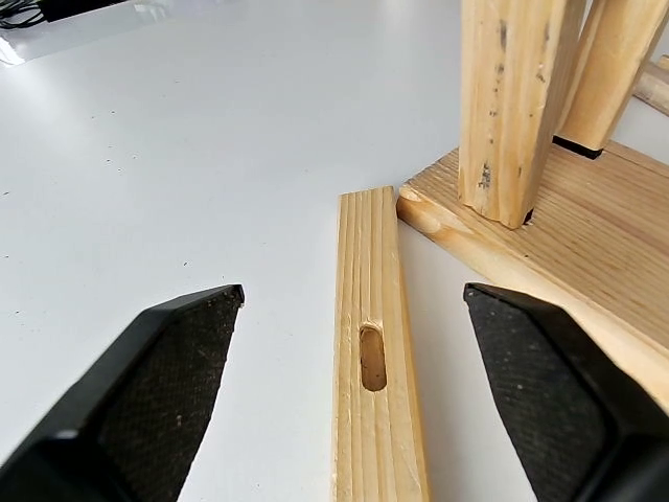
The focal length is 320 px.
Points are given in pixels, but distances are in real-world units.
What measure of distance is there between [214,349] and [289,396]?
3.09 inches

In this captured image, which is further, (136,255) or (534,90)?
(136,255)

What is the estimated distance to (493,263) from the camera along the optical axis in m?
0.172

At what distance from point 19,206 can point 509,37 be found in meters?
0.335

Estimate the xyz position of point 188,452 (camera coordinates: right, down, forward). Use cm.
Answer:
(-3.3, 3.9, 6.8)

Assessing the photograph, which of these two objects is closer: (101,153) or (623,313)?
(623,313)

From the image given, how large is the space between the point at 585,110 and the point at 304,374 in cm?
22.9

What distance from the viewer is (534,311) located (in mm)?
68

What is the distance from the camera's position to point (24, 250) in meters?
0.211

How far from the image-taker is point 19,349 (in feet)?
0.553

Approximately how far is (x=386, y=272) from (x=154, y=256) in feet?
0.494

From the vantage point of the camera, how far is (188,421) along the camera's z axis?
0.226 feet

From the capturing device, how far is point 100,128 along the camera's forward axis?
30.5 centimetres

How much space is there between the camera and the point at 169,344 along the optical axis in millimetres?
64

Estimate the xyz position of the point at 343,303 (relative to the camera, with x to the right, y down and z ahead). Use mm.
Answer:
(0, 16, 154)

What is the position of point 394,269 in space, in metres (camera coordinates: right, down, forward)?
(0.027, -0.001, 0.163)

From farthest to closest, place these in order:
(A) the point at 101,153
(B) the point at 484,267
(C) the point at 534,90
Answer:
(A) the point at 101,153 > (B) the point at 484,267 > (C) the point at 534,90

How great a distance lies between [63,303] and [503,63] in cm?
25.5

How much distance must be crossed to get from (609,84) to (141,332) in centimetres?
25.6

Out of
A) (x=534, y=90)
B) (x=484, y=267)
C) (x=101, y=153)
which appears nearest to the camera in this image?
(x=534, y=90)

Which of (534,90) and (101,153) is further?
(101,153)

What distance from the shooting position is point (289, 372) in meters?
0.157

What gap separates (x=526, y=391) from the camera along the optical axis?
0.068 m
